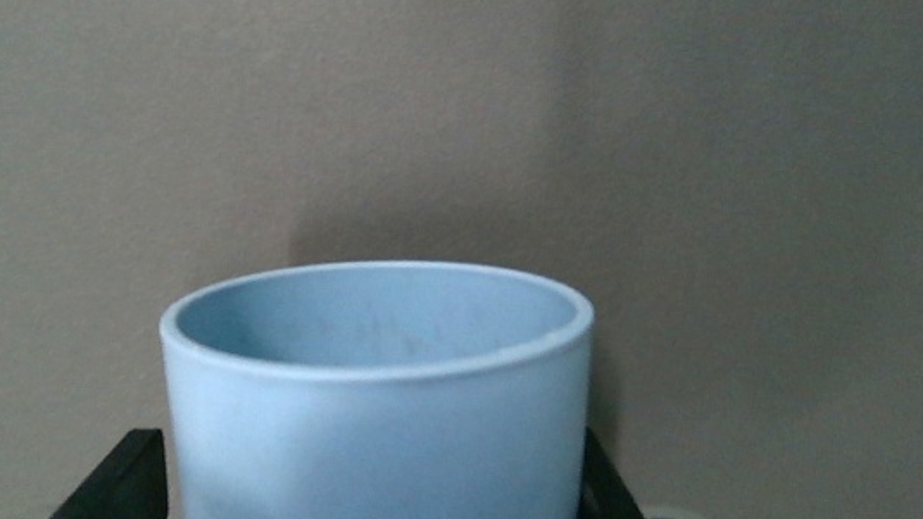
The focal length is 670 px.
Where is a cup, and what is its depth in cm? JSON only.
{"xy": [378, 416], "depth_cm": 9.7}
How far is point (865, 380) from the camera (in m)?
0.156
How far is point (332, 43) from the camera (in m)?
0.167
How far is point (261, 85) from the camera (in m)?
0.168
